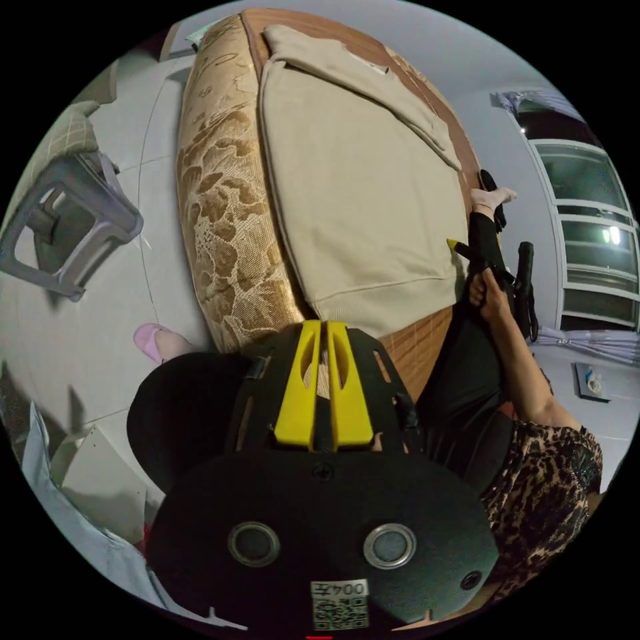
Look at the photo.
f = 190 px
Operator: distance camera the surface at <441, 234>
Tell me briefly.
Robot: 365 mm or so.
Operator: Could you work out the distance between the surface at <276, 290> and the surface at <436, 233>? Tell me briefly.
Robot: The distance is about 385 mm.
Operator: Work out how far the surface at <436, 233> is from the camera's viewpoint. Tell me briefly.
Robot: Depth: 350 mm.
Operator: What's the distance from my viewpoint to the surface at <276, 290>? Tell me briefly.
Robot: Depth: 190 mm.
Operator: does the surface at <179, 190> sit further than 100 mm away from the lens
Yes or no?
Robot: Yes
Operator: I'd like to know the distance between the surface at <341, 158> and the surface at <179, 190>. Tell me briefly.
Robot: ~247 mm
